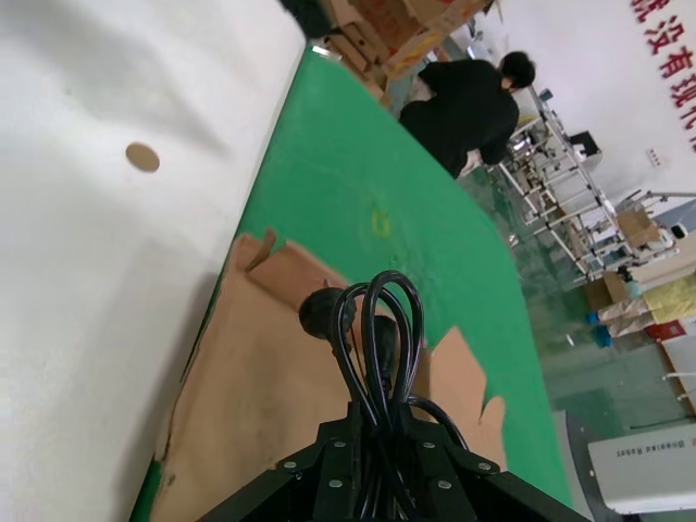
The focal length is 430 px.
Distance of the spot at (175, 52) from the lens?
roughly 0.41 m

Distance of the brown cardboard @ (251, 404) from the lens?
roughly 0.30 m

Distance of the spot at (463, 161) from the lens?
roughly 2.22 m

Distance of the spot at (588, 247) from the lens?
roughly 4.88 m

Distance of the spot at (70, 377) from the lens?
roughly 0.23 m

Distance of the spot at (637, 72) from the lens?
roughly 4.04 m

